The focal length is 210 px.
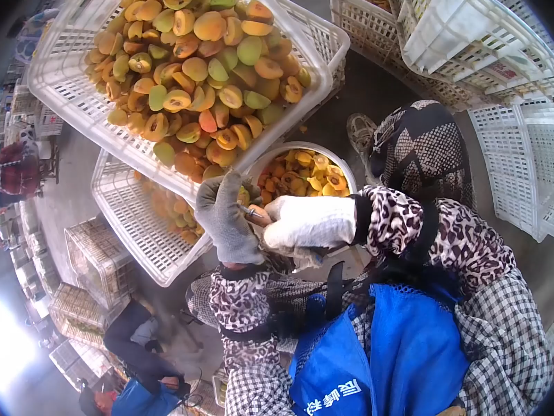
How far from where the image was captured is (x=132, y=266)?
1012 mm

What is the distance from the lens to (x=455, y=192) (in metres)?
0.200

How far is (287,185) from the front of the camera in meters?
0.531

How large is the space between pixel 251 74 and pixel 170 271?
68.3cm

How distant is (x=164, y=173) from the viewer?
0.362 metres

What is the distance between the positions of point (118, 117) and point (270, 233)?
379 millimetres

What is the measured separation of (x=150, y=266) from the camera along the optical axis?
2.078ft

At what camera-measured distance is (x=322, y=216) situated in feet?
0.746

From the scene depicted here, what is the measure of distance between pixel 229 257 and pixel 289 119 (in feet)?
0.828

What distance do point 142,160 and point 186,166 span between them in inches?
3.85

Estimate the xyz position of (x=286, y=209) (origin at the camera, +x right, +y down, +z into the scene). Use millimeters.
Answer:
(11, 1, 252)

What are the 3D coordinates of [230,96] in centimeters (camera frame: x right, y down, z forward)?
(-7.9, -18.9, 32.0)

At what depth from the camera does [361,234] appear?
0.770 ft

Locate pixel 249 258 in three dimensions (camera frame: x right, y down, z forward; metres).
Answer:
(-0.037, 0.066, 0.275)

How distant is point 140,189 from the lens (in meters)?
0.835

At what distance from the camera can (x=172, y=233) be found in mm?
829

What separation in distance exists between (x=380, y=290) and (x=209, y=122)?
0.383 m
